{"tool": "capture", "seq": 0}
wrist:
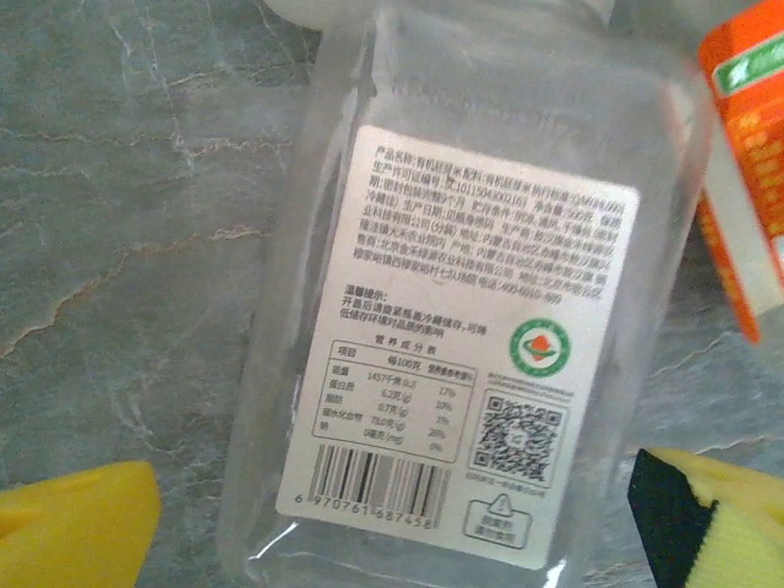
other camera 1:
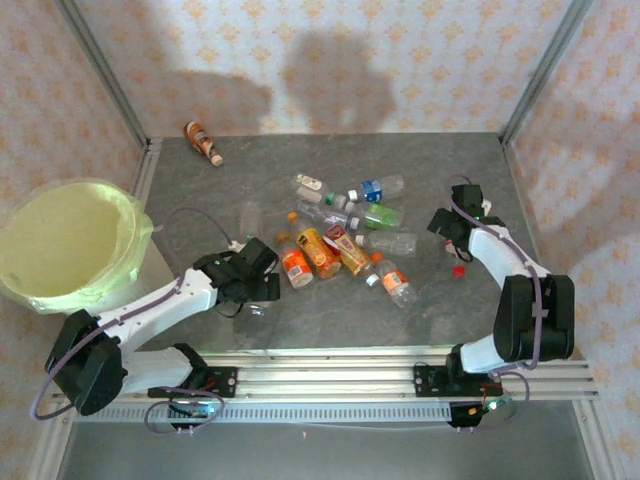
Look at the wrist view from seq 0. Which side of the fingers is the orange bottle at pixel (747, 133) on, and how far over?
Right 8 cm
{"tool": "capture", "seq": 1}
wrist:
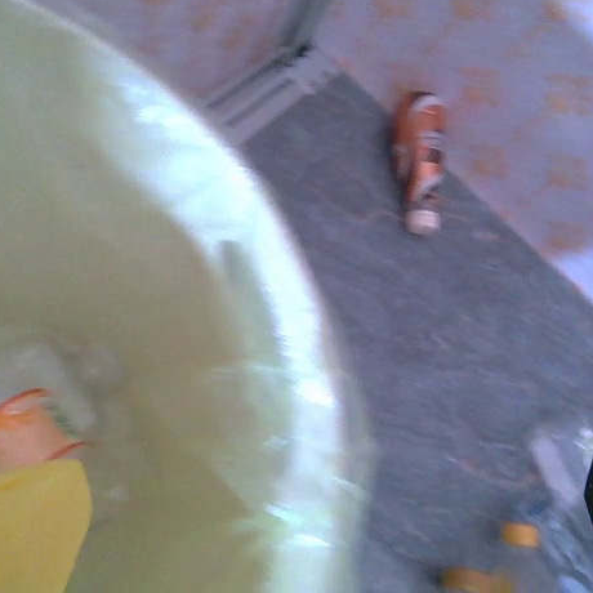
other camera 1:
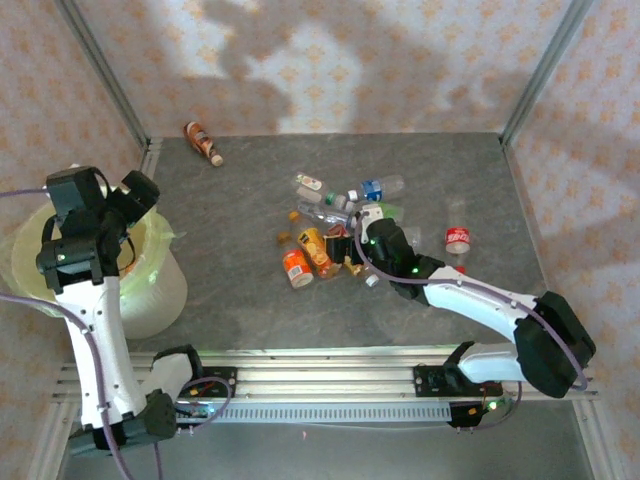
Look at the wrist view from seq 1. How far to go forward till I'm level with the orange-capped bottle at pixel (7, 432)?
12 cm
